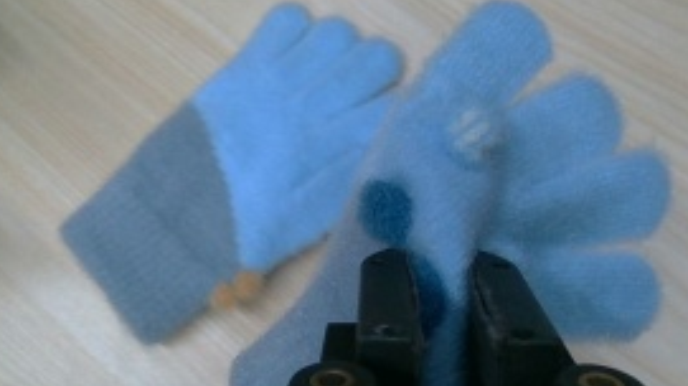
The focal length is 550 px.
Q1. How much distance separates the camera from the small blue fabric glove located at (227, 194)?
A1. approximately 19.2cm

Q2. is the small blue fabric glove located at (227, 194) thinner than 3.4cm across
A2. no

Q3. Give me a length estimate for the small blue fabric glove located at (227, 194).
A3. approximately 13.4cm

